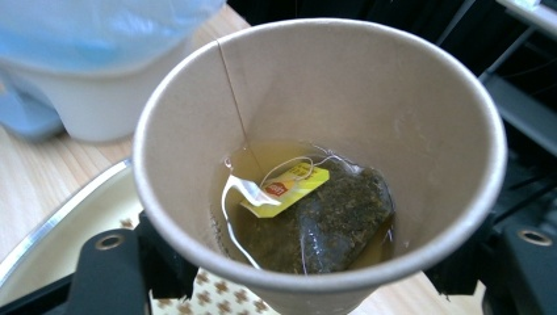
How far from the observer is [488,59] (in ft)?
5.616

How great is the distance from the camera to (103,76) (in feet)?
0.821

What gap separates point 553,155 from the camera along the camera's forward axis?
5.284 ft

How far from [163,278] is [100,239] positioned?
0.018 m

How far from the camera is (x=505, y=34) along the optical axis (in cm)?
160.0

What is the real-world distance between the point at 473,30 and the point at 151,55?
201.2cm

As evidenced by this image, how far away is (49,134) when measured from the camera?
293mm

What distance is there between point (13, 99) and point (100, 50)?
0.141 metres

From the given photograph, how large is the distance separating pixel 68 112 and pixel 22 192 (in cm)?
8.5

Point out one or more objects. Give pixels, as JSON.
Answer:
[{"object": "wet tea bag", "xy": [335, 219]}]

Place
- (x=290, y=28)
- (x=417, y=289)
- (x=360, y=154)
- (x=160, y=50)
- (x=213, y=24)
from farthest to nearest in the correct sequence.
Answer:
(x=213, y=24), (x=417, y=289), (x=160, y=50), (x=360, y=154), (x=290, y=28)

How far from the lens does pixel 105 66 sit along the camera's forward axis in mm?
242

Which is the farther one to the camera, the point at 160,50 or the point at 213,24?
the point at 213,24

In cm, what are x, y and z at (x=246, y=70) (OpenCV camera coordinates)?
(-1.1, -3.1, 10.0)

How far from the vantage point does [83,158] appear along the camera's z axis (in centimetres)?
30.2

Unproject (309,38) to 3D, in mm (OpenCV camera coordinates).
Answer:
(11, -40, 96)

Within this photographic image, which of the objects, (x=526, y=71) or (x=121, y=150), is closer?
(x=121, y=150)

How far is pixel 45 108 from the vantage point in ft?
0.959
